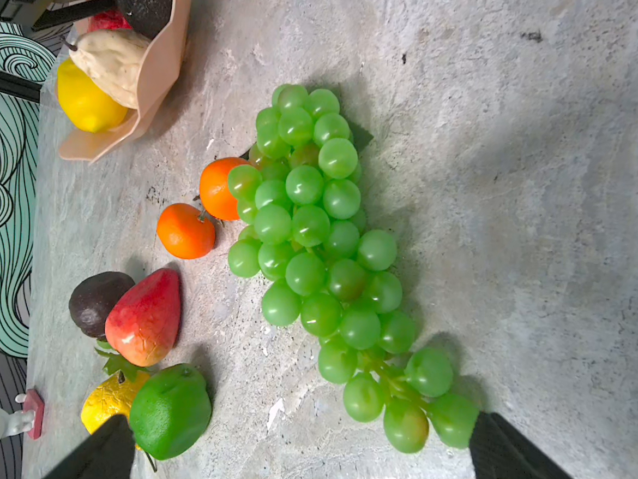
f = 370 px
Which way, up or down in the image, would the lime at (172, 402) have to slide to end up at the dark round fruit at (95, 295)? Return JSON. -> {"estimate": "up"}
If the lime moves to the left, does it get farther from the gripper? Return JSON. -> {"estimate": true}
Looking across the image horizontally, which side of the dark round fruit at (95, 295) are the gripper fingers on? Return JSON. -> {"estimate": "right"}
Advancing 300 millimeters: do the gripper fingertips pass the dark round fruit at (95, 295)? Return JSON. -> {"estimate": true}
